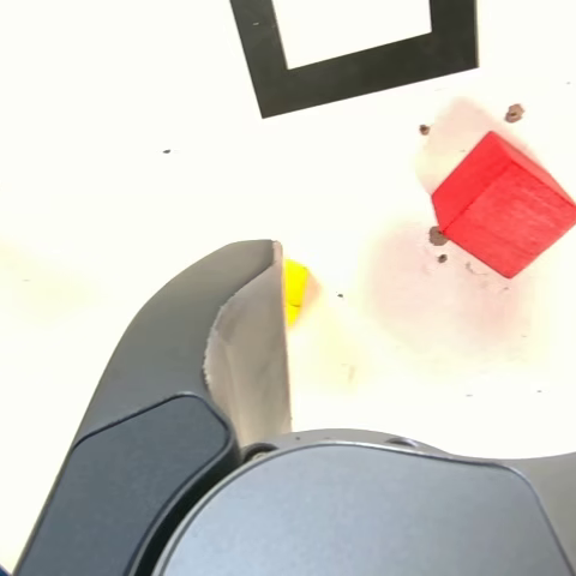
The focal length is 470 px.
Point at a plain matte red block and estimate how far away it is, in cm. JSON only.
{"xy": [503, 209], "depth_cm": 18.8}
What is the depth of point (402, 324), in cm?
27.9
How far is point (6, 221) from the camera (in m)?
0.279
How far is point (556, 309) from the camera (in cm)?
25.8
